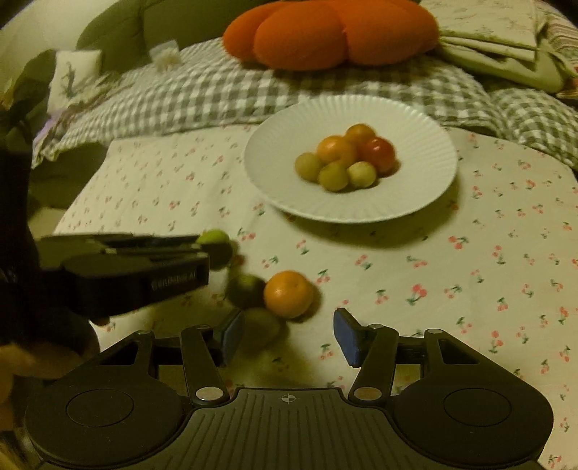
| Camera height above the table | 18.9 cm. |
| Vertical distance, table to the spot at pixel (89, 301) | 11.6 cm. |
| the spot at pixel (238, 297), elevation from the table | 1.5 cm. |
